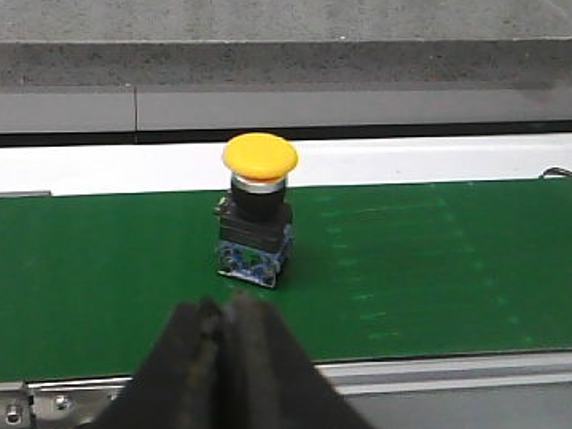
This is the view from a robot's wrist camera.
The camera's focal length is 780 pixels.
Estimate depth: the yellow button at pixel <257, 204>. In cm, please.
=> Roughly 39.3 cm.
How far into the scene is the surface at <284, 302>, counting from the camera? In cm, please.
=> Maybe 40.8 cm.
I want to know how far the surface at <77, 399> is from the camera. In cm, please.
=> Roughly 35.6 cm.
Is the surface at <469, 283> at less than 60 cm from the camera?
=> yes
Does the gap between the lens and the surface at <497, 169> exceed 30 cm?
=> yes
